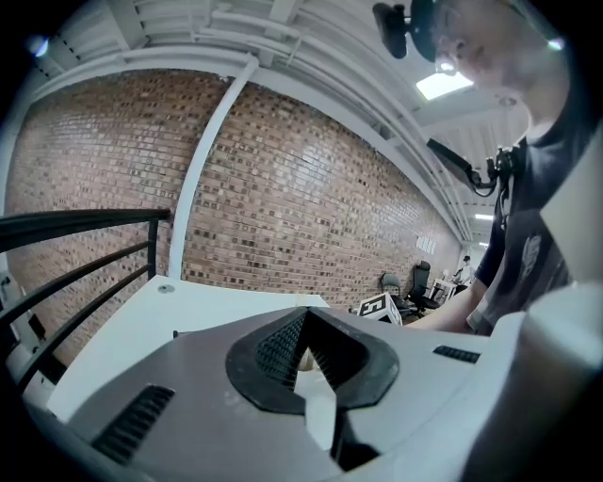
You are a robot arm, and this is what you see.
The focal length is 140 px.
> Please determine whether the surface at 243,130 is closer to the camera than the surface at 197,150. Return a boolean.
false
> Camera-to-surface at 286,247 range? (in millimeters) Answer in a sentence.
The surface at 286,247 sits about 1333 mm away.
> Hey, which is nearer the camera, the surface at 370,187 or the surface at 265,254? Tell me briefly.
the surface at 265,254
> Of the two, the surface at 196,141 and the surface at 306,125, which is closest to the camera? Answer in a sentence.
The closer one is the surface at 196,141.
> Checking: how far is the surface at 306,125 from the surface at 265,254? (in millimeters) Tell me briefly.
Estimated: 1332 mm.
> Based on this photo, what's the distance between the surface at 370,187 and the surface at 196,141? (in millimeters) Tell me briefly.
About 1890 mm.
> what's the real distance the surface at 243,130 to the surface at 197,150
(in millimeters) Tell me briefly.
Close to 450 mm.
